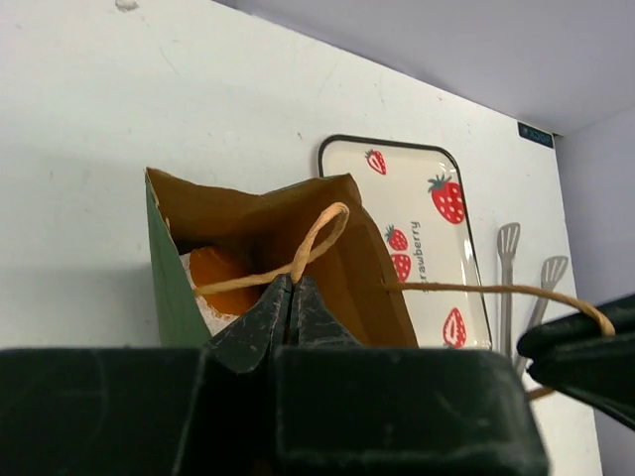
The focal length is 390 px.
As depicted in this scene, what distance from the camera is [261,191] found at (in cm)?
49.8

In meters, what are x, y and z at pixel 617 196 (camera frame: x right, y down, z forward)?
(0.588, -0.086, 0.735)

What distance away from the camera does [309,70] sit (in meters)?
0.572

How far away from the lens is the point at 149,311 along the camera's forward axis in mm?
411

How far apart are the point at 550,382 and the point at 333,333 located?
0.276 ft

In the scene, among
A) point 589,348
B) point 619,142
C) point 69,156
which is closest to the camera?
point 589,348

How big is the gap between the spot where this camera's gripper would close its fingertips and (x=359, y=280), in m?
0.133

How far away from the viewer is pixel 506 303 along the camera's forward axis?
0.648 m

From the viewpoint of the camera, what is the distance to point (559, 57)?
61.3 cm

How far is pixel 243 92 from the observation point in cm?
51.7

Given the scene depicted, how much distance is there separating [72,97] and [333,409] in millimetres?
502

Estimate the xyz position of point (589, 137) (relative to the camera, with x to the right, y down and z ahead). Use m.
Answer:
(0.577, -0.215, 0.794)

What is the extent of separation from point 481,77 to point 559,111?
0.695 feet

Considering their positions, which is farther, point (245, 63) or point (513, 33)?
point (513, 33)

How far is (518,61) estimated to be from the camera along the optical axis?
62.6 cm

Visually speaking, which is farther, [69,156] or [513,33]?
[513,33]

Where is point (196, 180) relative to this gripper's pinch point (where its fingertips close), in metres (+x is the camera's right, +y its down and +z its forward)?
(-0.129, -0.089, 0.315)

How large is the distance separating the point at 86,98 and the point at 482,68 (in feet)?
1.953

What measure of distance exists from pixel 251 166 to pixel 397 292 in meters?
0.301

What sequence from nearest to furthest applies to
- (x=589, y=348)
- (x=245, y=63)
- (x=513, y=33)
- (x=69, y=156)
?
(x=589, y=348) < (x=69, y=156) < (x=245, y=63) < (x=513, y=33)

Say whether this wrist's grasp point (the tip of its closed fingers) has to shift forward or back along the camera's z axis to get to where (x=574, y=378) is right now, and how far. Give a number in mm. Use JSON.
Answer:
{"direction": "back", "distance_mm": 28}

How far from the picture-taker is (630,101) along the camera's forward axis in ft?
2.361

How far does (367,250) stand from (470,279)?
0.416 m

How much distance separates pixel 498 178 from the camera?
27.98 inches

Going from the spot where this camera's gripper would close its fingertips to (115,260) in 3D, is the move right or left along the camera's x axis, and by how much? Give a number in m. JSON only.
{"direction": "left", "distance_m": 0.199}

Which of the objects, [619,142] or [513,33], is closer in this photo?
[513,33]

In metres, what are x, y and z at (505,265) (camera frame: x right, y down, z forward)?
(0.338, 0.041, 0.668)
